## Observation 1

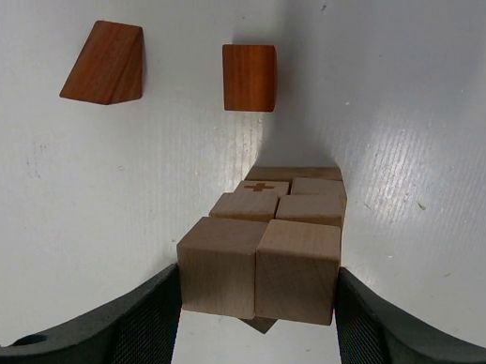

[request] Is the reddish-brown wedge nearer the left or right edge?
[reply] left
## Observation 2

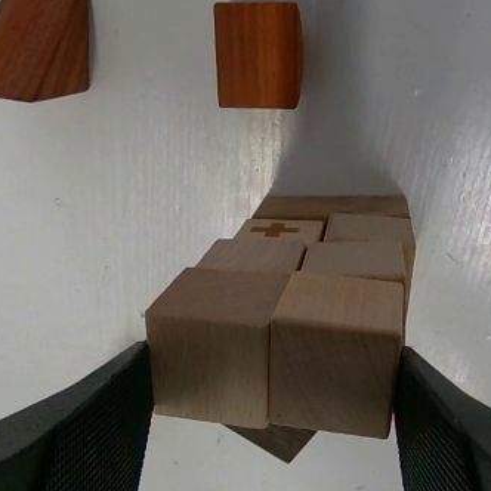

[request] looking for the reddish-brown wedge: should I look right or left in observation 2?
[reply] left
